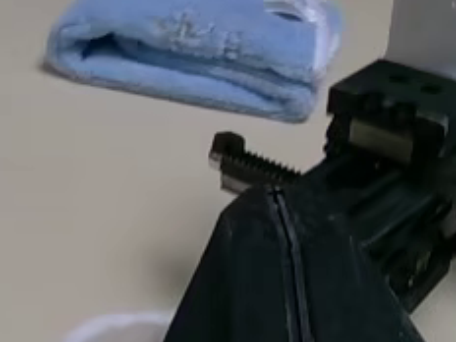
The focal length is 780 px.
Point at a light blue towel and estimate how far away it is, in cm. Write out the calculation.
Position in the image: (158, 28)
Endpoints: (68, 11), (329, 60)
Apparent size = √((329 − 68)² + (60 − 11)²) = 266 px
True size ≈ 15.9 cm
Depth = focal length × true size / apparent size = 780 × 15.9 / 266 = 46.6 cm
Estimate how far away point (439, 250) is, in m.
0.265
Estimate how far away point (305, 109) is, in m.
0.462
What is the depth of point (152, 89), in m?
0.469
